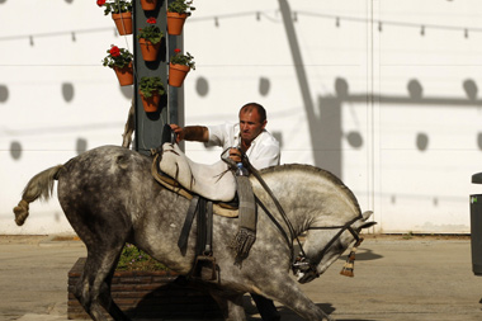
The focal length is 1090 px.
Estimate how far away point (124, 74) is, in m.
12.29
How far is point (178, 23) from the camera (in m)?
12.27
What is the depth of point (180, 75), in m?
12.15
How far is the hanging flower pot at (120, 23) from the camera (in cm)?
1246.9
